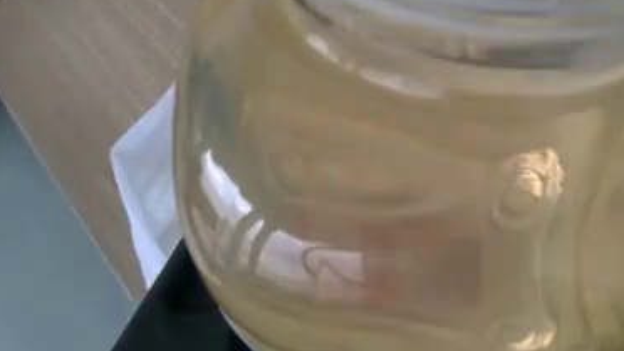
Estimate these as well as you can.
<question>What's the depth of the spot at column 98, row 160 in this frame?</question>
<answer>373 millimeters</answer>
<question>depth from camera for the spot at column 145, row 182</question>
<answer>235 millimeters</answer>
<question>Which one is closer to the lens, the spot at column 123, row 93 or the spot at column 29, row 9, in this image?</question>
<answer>The spot at column 123, row 93</answer>
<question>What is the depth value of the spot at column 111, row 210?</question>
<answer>349 millimeters</answer>
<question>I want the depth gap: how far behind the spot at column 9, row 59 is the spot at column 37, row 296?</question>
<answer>744 millimeters</answer>
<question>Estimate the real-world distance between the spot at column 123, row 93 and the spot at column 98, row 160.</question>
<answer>52 millimeters</answer>
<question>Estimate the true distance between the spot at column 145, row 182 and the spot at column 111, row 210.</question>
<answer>127 millimeters</answer>
